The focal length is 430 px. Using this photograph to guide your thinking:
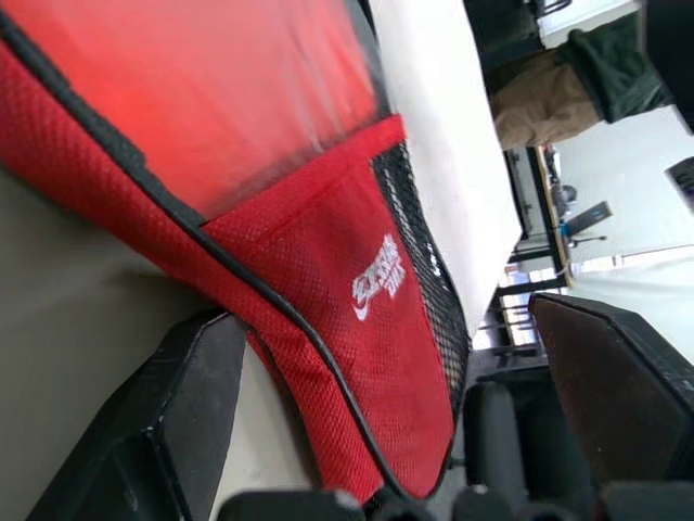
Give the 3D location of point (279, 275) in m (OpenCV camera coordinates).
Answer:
(-0.015, 0.003, 0.094)

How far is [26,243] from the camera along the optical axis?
70mm

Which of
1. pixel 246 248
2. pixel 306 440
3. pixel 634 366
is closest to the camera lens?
pixel 634 366

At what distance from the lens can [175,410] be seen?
0.205 ft

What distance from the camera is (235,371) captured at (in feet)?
0.27

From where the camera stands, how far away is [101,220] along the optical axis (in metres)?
0.08

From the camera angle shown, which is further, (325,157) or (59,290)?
(325,157)

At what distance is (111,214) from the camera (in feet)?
0.24

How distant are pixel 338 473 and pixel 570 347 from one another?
2.52 inches

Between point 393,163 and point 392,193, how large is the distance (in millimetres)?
14

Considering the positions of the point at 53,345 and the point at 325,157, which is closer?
the point at 53,345

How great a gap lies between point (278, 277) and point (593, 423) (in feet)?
0.23

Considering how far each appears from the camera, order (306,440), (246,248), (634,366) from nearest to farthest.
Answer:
(634,366) → (246,248) → (306,440)

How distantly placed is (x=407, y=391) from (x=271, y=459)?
51 mm

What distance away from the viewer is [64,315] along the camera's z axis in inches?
2.94

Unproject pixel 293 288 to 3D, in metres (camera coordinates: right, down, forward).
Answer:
(-0.012, 0.006, 0.097)

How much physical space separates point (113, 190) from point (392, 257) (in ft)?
0.32

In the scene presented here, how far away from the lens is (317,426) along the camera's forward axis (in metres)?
0.11

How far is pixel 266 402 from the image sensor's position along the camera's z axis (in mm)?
108

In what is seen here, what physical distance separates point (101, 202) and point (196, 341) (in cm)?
2.9

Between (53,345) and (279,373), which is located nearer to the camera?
(53,345)

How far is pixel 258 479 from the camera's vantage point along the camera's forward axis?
0.10 metres

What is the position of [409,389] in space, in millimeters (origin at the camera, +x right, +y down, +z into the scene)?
(21, 42, 142)
